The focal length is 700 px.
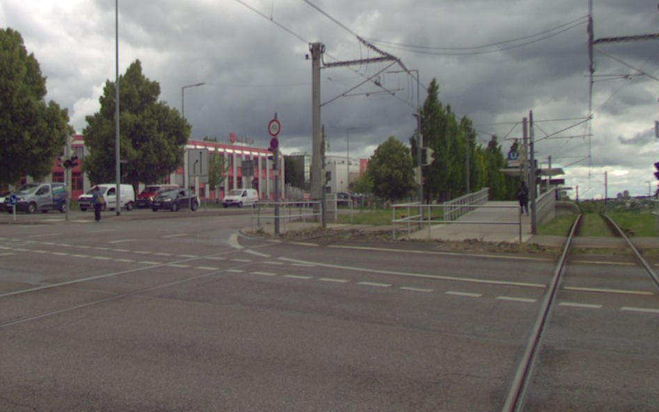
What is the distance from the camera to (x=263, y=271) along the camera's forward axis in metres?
15.9

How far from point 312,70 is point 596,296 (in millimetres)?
21851

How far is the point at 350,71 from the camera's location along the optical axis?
1256 inches

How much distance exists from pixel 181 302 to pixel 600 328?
5.87 meters

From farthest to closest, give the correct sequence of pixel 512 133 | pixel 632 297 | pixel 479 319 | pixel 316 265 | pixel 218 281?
pixel 512 133, pixel 316 265, pixel 218 281, pixel 632 297, pixel 479 319

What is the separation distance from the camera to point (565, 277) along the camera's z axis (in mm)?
15346

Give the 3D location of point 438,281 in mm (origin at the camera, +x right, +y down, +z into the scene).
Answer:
(2004, 1404, 14160)

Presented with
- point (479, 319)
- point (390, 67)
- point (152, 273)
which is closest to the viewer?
point (479, 319)

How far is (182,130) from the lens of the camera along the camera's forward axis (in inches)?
2326

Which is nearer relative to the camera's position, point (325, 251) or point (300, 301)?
point (300, 301)

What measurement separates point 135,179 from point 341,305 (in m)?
48.1

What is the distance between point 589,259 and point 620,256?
129 cm

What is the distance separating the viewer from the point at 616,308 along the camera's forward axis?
11.2m

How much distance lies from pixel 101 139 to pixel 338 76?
31.3 metres

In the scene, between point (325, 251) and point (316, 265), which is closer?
point (316, 265)

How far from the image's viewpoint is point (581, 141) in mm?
56473

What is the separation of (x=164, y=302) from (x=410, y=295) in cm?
417

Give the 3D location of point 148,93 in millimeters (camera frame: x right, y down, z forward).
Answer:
(-16116, -9756, 60264)

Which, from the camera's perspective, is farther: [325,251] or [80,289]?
[325,251]

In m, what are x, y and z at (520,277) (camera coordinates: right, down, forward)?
(3.71, 1.37, 15.12)

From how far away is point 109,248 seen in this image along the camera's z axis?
22637mm

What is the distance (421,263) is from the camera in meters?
17.8

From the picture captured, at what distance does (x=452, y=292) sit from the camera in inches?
499
